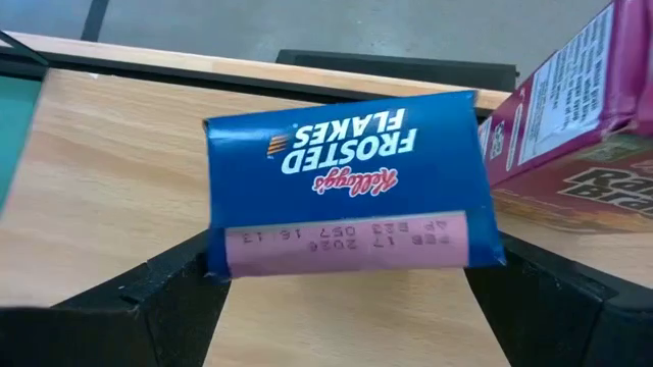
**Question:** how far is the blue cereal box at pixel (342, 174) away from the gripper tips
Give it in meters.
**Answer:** I estimate 0.041 meters.

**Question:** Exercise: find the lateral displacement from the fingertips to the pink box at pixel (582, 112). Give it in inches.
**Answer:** Estimate: 2.3 inches to the right.

